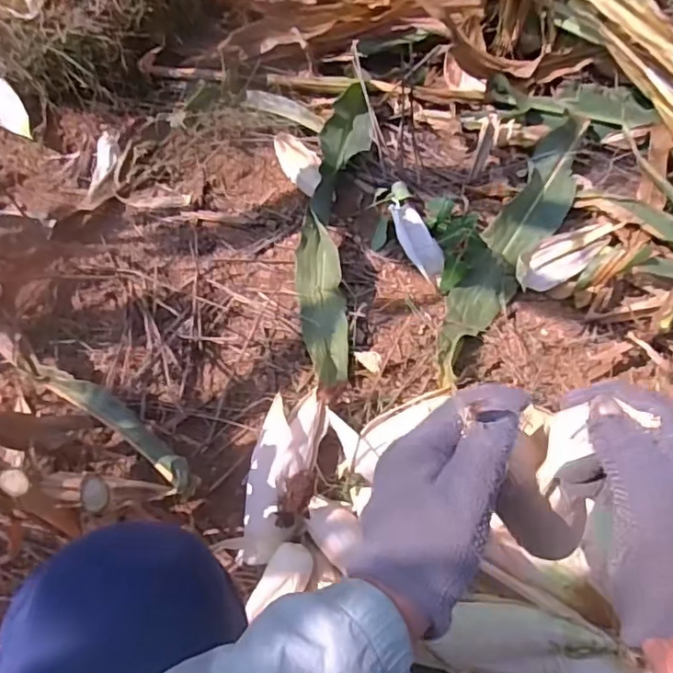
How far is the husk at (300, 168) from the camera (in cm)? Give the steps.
Edges: (273, 137), (319, 183)
Real size ~ 11.7 cm
Size in pixels = sqrt((319 - 273)**2 + (183 - 137)**2) = 65 px
Focal length ~ 580 px
Depth = focal length * real size / size in pixels = 580 * 11.7 / 65 = 104.4 cm
